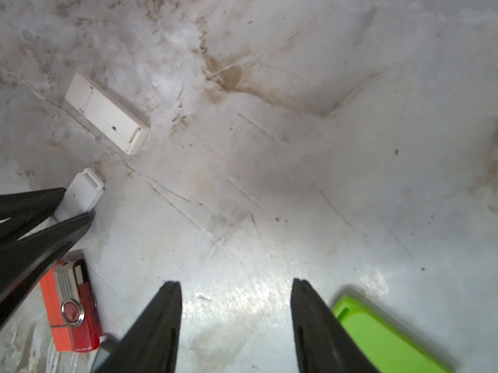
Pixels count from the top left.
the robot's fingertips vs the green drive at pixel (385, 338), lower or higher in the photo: higher
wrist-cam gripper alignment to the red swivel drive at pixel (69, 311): left 10.8 cm and down 6.7 cm
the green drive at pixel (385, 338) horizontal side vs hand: right
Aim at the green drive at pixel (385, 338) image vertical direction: down
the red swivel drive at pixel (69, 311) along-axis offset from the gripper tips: 3.5 cm
